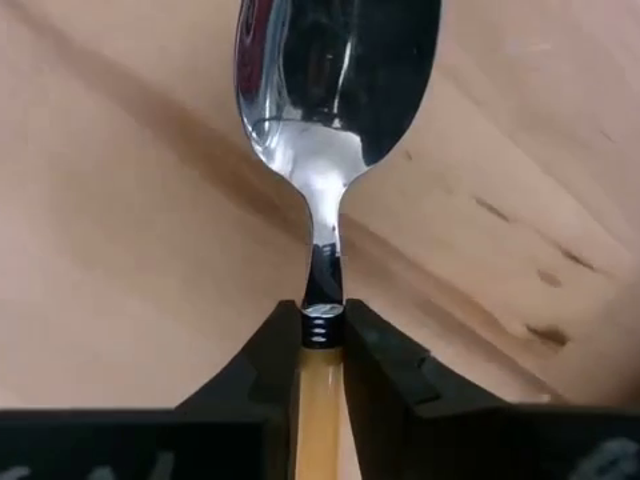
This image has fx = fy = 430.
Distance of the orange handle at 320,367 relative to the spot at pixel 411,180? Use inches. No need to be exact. 2
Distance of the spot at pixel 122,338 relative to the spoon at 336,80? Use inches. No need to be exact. 3
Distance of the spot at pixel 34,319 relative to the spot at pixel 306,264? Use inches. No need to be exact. 3
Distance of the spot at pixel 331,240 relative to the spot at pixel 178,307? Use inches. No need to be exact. 2
